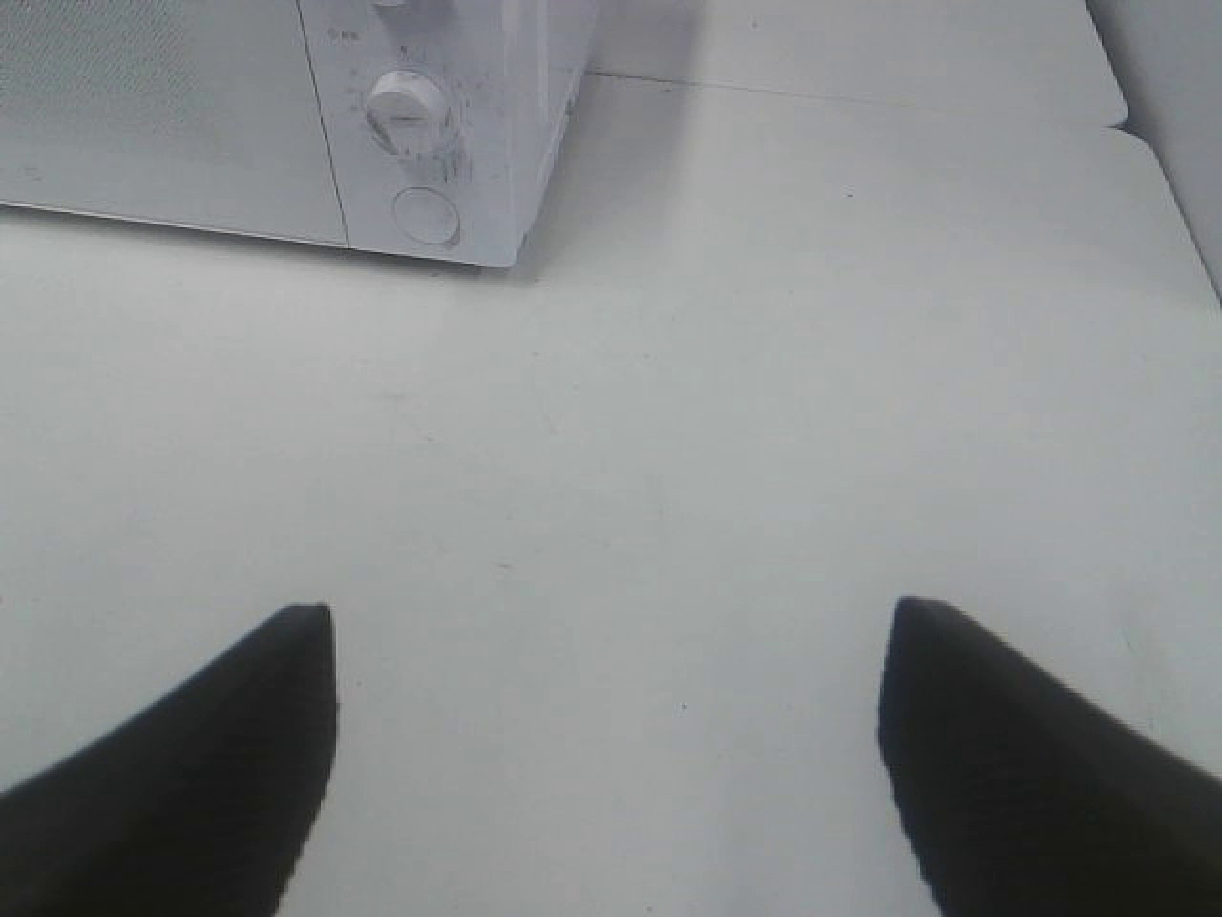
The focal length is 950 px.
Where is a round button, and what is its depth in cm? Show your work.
Position in the image: (426, 214)
Edges: (394, 215), (457, 215)
Span in pixels = 457 - 394 = 63 px
True span ≈ 3.4 cm
Depth = focal length * true span / span in pixels = 950 * 3.4 / 63 = 51.3 cm
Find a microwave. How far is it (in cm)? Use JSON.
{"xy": [371, 125], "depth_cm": 44.5}
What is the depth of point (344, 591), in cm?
40.4
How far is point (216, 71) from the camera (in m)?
0.46
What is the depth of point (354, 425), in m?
0.46
